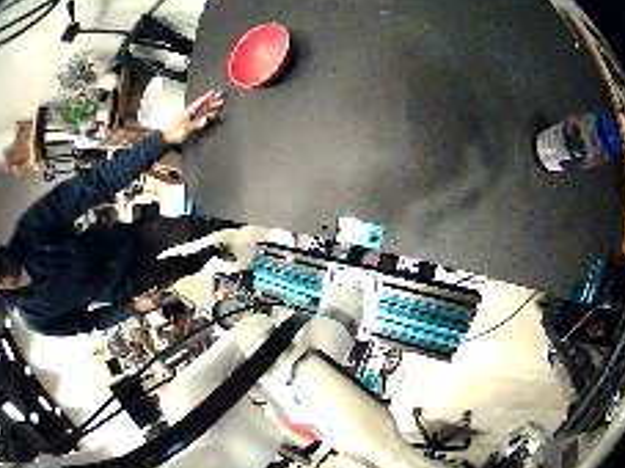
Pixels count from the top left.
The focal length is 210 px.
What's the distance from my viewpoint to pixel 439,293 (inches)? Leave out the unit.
17.0

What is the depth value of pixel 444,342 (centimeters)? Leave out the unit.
44.0

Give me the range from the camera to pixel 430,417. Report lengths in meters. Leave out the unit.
1.253

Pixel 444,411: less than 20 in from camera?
no

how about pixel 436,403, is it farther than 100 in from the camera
no

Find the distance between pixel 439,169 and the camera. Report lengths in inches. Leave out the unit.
12.8

